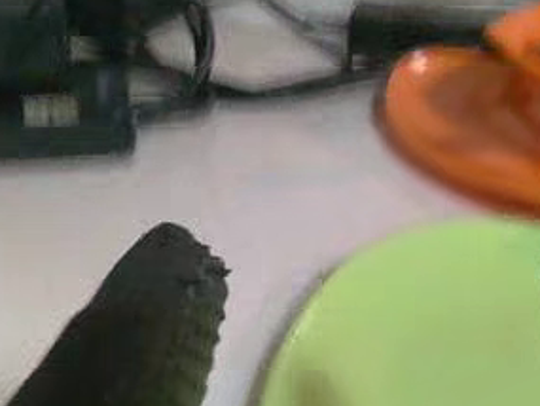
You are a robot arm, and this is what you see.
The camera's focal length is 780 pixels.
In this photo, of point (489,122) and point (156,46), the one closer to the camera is point (489,122).
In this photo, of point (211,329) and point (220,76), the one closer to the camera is point (211,329).
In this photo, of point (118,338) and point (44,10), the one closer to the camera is point (118,338).
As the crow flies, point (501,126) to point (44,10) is 23.4 cm.
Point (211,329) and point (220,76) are 38.4 cm apart.
